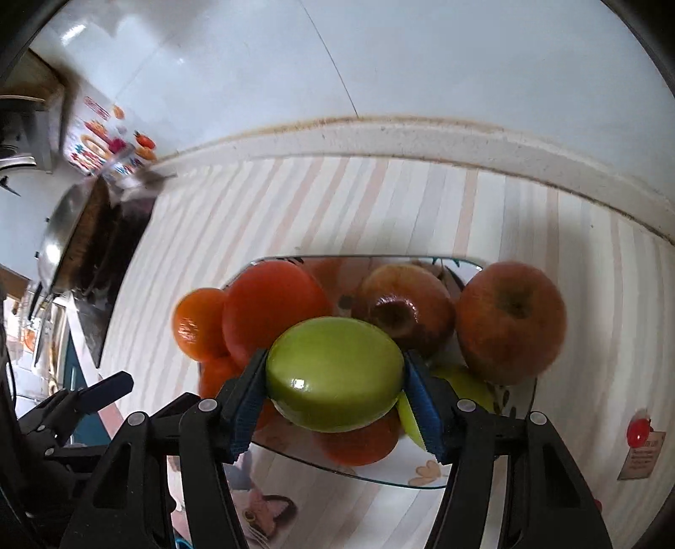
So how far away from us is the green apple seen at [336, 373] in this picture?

Maybe 9.4 cm.

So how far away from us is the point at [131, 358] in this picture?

Maybe 31.5 cm.

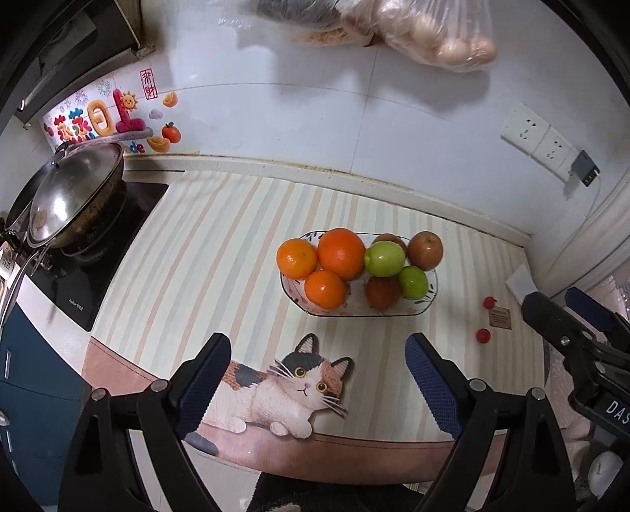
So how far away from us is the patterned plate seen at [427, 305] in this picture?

Maybe 37.7 cm.

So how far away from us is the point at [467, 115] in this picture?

Maybe 30.4 cm.

